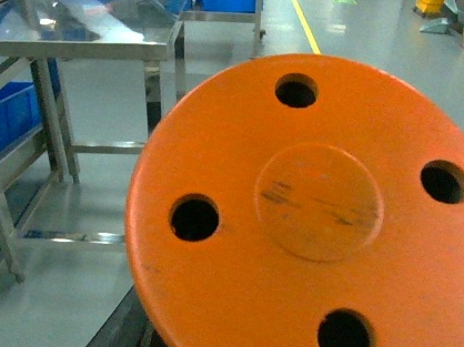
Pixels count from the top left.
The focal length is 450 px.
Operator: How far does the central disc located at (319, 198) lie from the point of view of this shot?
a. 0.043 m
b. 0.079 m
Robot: b.
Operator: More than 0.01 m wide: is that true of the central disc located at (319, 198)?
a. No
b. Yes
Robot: b.
